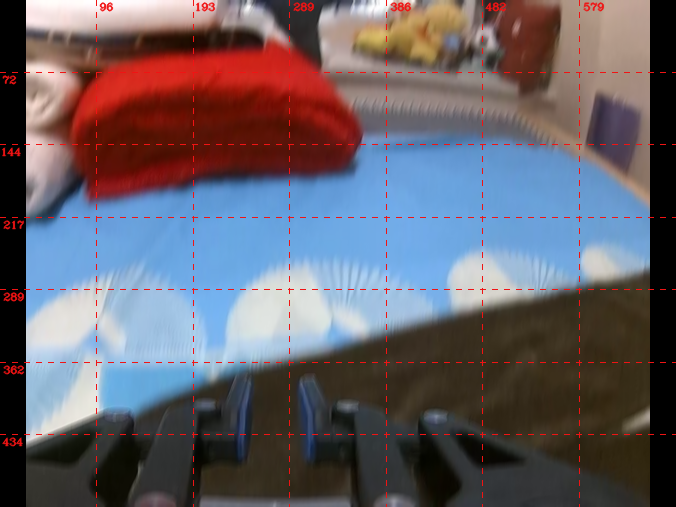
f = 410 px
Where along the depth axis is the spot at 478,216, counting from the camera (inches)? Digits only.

30.3

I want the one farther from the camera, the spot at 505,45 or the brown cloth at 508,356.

spot at 505,45

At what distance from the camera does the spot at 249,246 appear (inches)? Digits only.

24.7

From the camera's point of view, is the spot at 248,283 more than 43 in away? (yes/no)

no

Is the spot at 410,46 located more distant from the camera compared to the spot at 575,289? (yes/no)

yes

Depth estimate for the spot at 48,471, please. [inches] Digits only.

2.1

